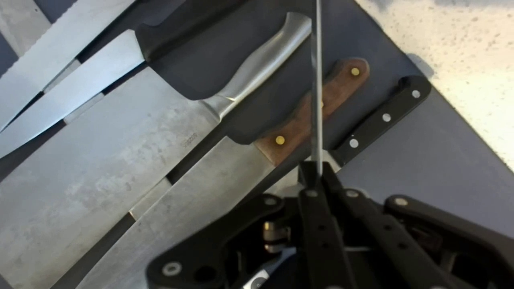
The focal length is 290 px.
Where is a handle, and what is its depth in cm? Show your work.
Position in the image: (266, 58)
Endpoints: (249, 55), (270, 75)
Size in the image = sqrt((270 - 249)^2 + (75 - 55)^2) = 29 px
Real size ≈ 2.4 cm
Distance from the camera = focal length * real size / size in the image = 290 * 2.4 / 29 = 24.0 cm
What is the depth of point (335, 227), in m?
0.096
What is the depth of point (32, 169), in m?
0.208
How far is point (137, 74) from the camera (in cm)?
23.3
